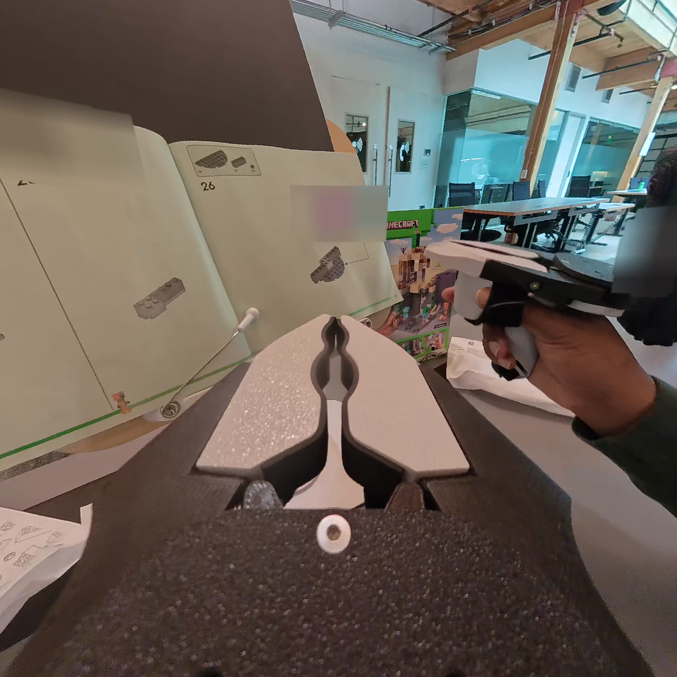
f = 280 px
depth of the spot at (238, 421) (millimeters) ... 74
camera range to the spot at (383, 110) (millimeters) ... 4611
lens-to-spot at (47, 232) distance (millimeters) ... 162
